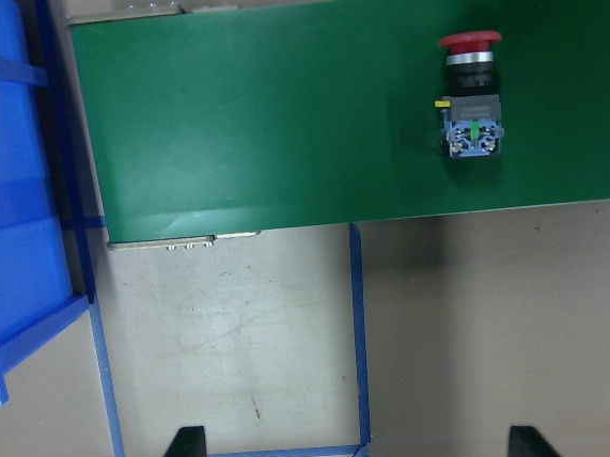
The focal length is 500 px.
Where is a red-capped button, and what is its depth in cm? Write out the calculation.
Position in the image: (468, 42)
Edges: (439, 45), (501, 39)
Size in the image = sqrt((501 - 439)^2 + (45 - 39)^2) = 62 px
Actual size: about 4.0 cm
Depth = focal length * actual size / size in the image = 500 * 4.0 / 62 = 32.3 cm
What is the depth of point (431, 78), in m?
0.345
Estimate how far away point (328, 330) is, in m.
0.455
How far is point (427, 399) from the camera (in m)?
0.471
